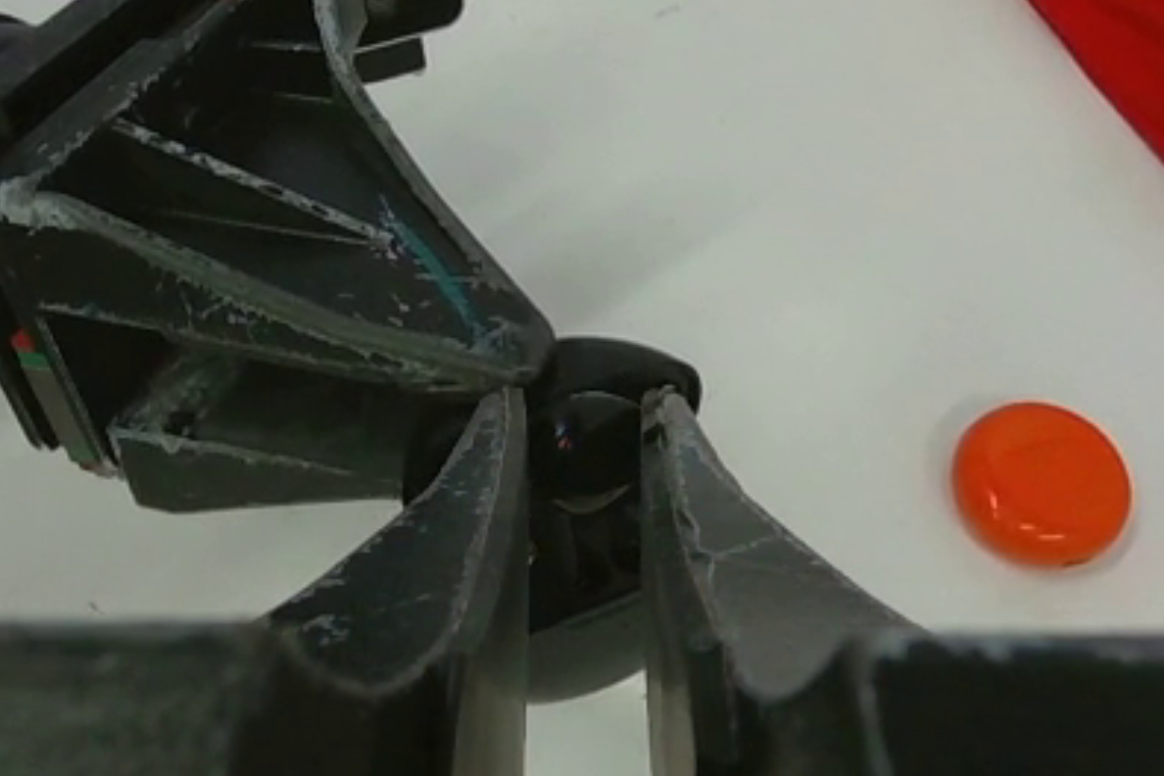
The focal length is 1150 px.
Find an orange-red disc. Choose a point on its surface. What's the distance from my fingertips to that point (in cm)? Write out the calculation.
Where the fingertips would meet: at (591, 416), depth ≈ 14.9 cm
Orange-red disc: at (1039, 480), depth ≈ 31.9 cm
Forward = object depth - fingertip depth = 31.9 - 14.9 = 17.0 cm
Right of the fingertips ≈ 12.3 cm
Down from the fingertips ≈ 3.7 cm
Total distance = √(forward² + right² + down²) = √(17.0² + 12.3² + 3.7²) = 21.3 cm
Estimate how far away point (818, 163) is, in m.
0.418
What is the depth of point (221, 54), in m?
0.200
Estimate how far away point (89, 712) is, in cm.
3.2
